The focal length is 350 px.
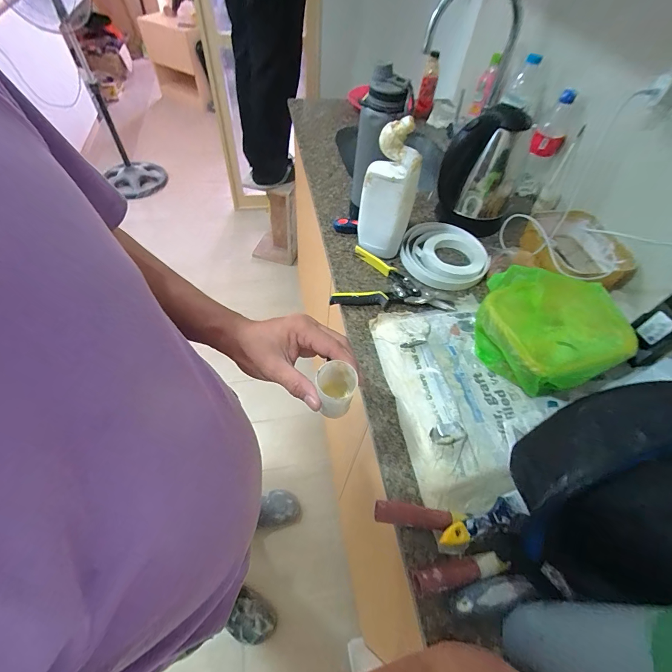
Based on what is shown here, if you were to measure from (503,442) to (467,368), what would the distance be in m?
0.121

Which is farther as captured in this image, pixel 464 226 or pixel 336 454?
pixel 336 454

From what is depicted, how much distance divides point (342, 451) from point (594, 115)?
1165mm

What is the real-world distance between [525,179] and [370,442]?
0.949 metres

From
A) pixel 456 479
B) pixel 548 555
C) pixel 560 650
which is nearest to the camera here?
pixel 560 650

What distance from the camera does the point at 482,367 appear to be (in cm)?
56.1

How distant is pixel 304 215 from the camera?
4.944 feet

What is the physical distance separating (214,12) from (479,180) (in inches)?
49.02

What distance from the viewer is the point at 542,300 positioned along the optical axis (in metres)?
0.551

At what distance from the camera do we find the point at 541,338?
519mm

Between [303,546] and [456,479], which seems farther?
[303,546]

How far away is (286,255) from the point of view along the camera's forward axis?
5.879 ft

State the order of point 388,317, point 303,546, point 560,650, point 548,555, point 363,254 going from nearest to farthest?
1. point 560,650
2. point 548,555
3. point 388,317
4. point 363,254
5. point 303,546

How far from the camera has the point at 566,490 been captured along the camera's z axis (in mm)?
338

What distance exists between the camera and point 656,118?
1.928ft

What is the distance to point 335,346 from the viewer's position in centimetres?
35.1

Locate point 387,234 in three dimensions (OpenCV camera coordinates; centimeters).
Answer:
(9.8, -19.5, 66.4)

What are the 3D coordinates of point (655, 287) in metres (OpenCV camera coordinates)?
(0.597, -0.090, 0.646)

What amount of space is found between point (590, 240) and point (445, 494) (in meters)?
0.644

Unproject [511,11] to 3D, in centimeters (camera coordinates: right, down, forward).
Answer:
(35.3, -65.1, 69.3)

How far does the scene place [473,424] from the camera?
50.2cm

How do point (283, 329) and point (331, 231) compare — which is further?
point (331, 231)

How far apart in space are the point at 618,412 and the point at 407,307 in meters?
0.348
